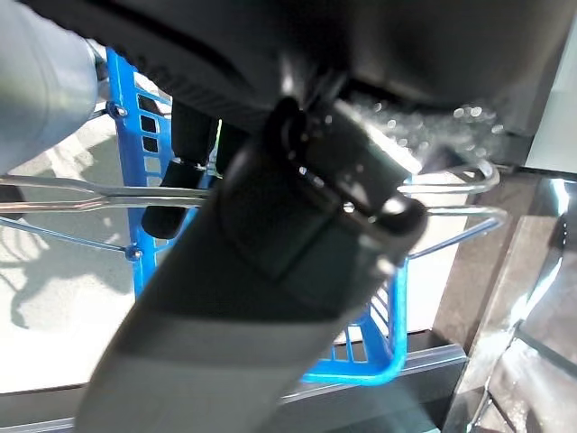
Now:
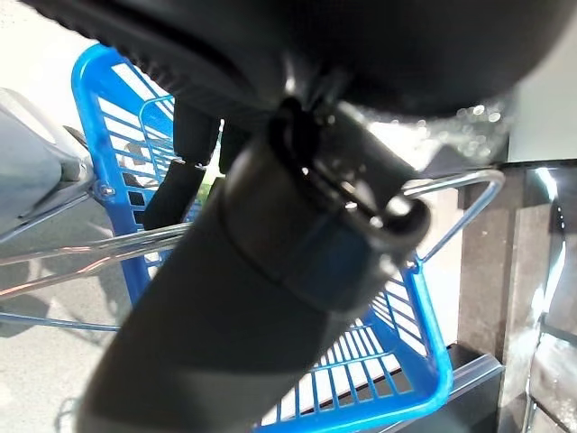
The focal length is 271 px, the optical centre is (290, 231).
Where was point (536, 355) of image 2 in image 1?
[503, 357]
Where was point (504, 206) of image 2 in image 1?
[510, 210]
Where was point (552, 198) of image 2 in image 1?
[560, 213]
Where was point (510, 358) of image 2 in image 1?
[476, 353]
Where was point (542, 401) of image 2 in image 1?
[497, 398]
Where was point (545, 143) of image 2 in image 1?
[565, 155]
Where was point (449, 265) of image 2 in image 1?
[442, 257]
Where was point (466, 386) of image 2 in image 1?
[428, 366]
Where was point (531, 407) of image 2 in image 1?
[486, 401]
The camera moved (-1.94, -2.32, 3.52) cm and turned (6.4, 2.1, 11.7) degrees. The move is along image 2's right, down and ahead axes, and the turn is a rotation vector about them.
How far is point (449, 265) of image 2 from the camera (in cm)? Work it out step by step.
Match in image 1: (442, 257)
Lens distortion: small
Without the rotation = (442, 257) rotated by (-6.4, -2.1, -11.7) degrees = (436, 257)
Shift in x = 436 - 449 = -13 px
Pixels from centre = 436 - 290 = 146 px
Depth = (focal length · move right - pixels from centre · move ahead) / shift = (271 · (-1.94) - 146 · 3.52) / (-13) = (-525.74 - 513.92) / (-13) = -1039.66 / (-13) = 80.0 cm
